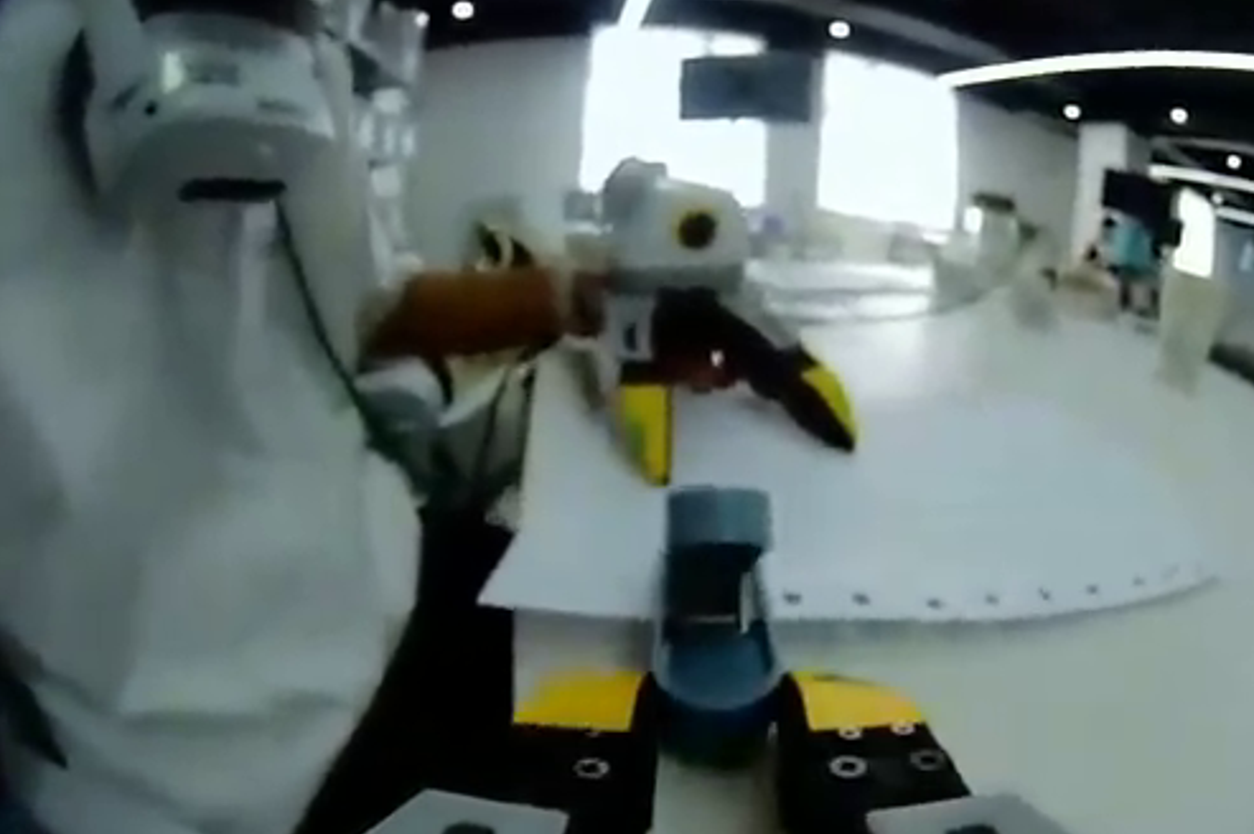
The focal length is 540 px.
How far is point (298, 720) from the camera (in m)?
0.173
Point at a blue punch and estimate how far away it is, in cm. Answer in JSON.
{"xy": [718, 675], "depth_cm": 10.7}
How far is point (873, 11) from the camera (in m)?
3.432
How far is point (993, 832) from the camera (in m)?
0.047
